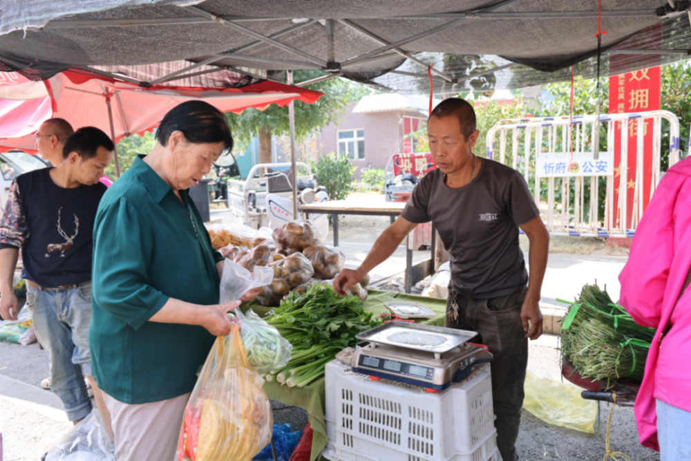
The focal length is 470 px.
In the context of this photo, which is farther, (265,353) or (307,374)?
(307,374)

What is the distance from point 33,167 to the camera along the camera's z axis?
27.1ft

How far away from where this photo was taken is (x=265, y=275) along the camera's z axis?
1.90 metres

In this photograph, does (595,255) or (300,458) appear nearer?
(300,458)

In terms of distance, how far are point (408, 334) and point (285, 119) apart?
9.89 metres

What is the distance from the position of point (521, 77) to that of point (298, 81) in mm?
7457

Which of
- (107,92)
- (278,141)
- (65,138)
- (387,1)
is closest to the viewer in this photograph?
(387,1)

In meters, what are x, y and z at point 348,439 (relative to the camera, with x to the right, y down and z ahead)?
(0.01, 0.88, 1.95)

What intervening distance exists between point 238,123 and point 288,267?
28.7 ft

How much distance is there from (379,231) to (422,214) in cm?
979

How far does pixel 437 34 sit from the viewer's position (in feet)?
9.68

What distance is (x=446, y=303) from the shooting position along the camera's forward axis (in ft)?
9.70

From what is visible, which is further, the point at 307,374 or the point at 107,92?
the point at 107,92

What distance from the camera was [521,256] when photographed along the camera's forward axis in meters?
2.58

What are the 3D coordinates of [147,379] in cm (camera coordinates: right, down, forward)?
(-74, 55, 174)

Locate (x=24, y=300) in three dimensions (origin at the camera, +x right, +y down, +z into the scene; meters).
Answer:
(-4.04, 0.88, 5.86)

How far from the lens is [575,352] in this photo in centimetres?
206

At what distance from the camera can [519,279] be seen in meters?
2.51

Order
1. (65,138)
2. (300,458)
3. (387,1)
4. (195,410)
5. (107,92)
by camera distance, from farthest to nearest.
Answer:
(107,92), (65,138), (300,458), (387,1), (195,410)

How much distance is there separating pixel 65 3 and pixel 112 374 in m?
1.30

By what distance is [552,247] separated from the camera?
846 cm

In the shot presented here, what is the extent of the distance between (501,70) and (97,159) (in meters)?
3.30

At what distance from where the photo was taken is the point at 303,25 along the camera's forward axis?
302 centimetres
